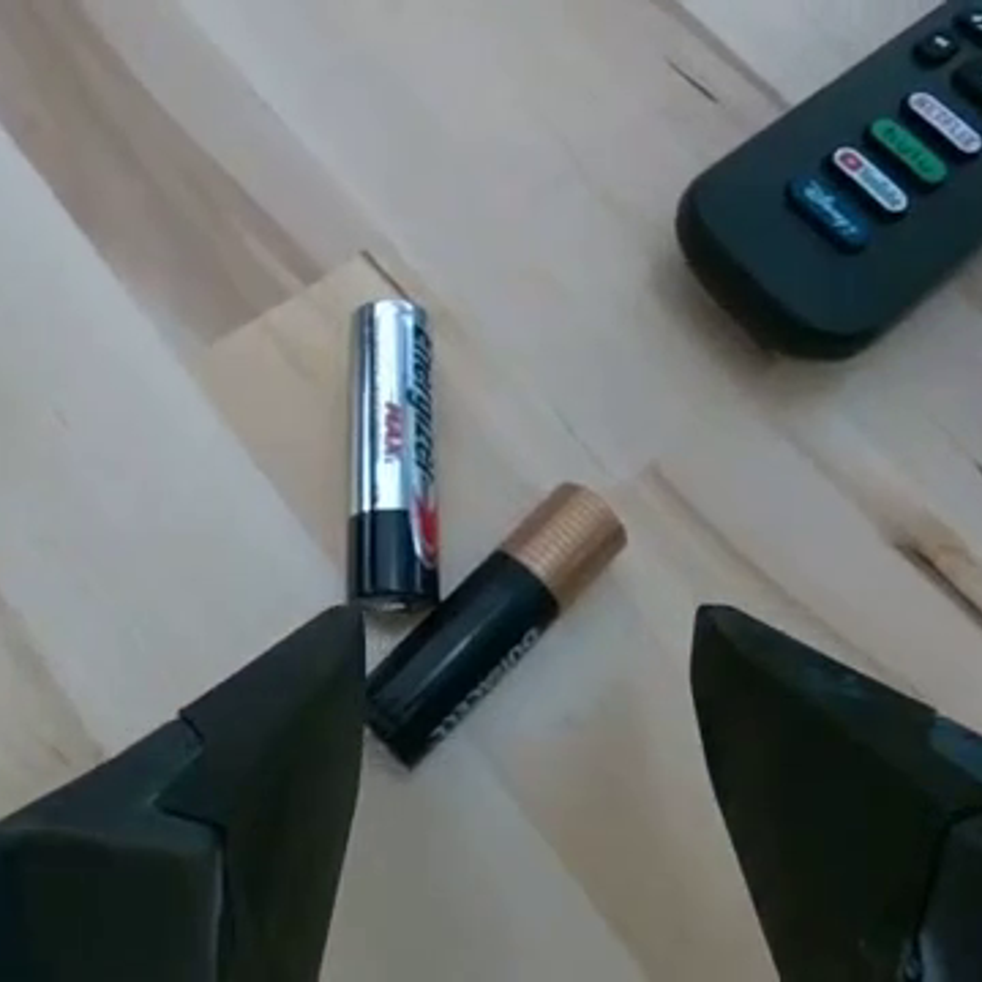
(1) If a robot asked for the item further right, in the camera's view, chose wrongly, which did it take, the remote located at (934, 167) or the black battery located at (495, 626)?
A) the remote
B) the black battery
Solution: B
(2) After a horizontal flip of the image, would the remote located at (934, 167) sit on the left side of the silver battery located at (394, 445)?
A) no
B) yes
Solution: B
